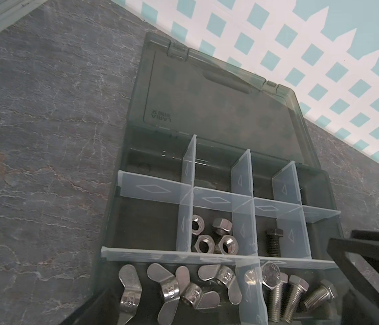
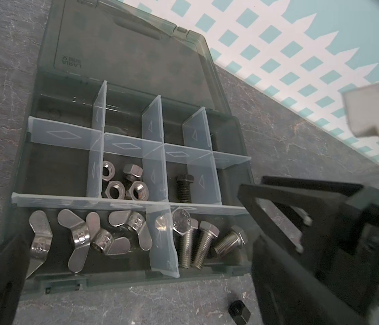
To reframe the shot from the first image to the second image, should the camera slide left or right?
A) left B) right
B) right
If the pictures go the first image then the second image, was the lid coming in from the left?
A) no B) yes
A) no
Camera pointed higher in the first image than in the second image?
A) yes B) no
A) yes
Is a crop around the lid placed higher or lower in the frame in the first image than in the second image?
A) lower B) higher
A) lower
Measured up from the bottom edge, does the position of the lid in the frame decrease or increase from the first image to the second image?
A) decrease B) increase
B) increase
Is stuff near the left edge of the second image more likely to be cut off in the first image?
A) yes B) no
B) no
